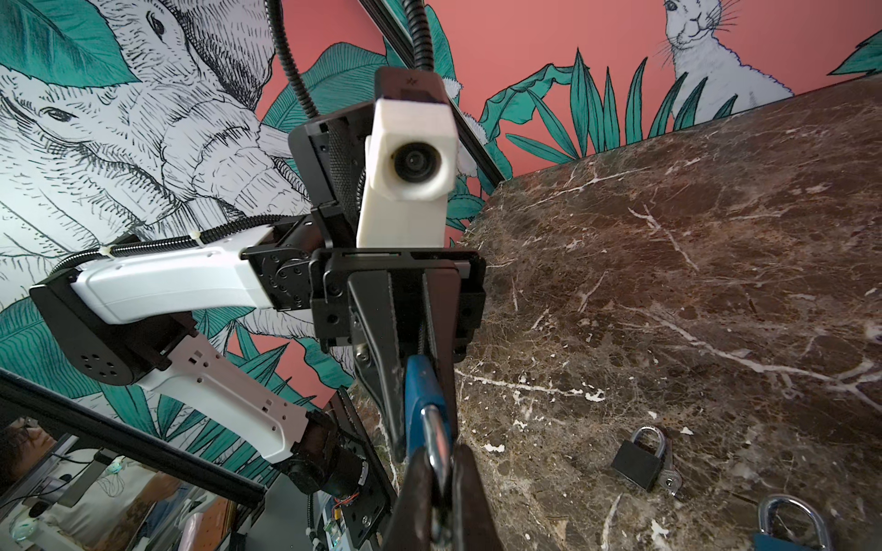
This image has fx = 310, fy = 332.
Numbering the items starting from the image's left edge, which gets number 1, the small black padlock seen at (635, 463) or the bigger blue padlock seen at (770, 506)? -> the small black padlock
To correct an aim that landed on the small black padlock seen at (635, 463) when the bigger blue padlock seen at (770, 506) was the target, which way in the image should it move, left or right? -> right
